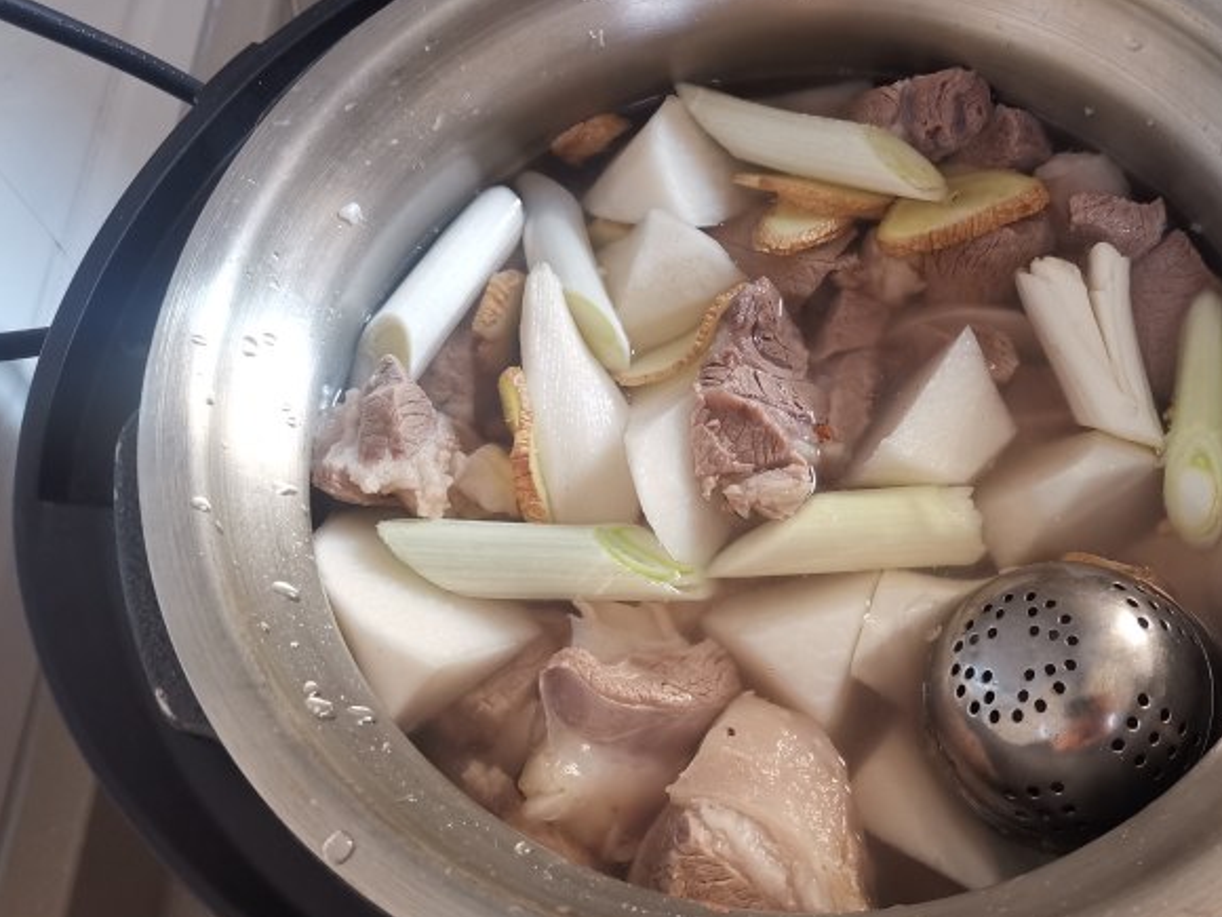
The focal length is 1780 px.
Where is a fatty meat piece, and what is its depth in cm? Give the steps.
Position in the image: (755, 410)
Opposite edges: (755, 281), (755, 513)
Span in pixels = 513 - 281 = 232 px
Real span ~ 4.8 cm
Distance = focal length * real span / span in pixels = 1780 * 4.8 / 232 = 36.8 cm
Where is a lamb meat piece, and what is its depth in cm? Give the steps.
Position in the image: (759, 821)
Opposite edges: (637, 852), (852, 797)
Span in pixels = sqrt((852 - 637)**2 + (852 - 797)**2) = 222 px
Real span ~ 4.2 cm
Distance = focal length * real span / span in pixels = 1780 * 4.2 / 222 = 33.7 cm
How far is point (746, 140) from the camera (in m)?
0.41
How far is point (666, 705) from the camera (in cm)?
35.3
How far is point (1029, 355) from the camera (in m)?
0.40
